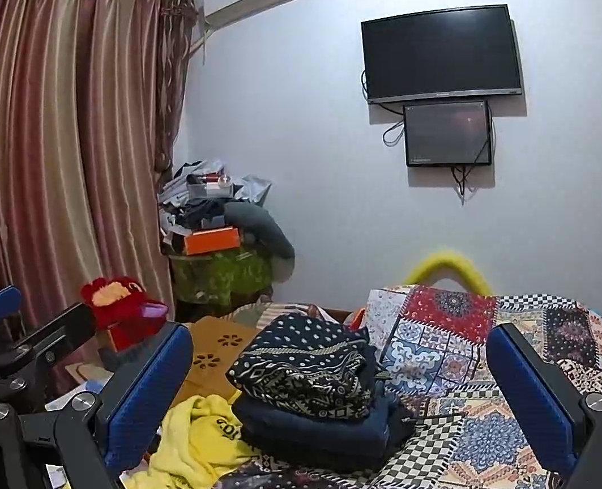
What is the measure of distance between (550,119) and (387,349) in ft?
3.992

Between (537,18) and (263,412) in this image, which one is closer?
(263,412)

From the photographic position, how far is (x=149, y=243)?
69.39 inches

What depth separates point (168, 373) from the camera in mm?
104

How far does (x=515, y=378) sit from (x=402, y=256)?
1.602m

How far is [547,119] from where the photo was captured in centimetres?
113.9

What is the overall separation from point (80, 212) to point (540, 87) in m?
2.196

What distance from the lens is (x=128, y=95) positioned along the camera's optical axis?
1682mm

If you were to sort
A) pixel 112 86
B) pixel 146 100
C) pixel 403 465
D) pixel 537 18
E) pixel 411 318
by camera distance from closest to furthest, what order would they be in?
pixel 403 465, pixel 411 318, pixel 537 18, pixel 112 86, pixel 146 100

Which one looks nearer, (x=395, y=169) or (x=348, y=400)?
(x=348, y=400)

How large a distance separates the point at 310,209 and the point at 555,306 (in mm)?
1320

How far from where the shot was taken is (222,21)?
6.170 ft

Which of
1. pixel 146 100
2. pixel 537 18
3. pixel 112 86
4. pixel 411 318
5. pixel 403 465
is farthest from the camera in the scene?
pixel 146 100

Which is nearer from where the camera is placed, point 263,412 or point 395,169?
point 263,412

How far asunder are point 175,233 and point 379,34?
1.399 metres

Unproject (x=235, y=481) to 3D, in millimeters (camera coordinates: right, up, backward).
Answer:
(-110, -369, -447)

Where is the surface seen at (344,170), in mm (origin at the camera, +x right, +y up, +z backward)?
(211, 366, -1701)

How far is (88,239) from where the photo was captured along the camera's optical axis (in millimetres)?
1507

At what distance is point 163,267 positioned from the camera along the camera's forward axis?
181.5cm

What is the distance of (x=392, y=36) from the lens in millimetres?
1355

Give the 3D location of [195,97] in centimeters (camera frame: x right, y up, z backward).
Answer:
(-73.1, 97.3, -212.6)

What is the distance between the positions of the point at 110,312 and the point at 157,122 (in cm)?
133.8

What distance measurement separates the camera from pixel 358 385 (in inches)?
17.71
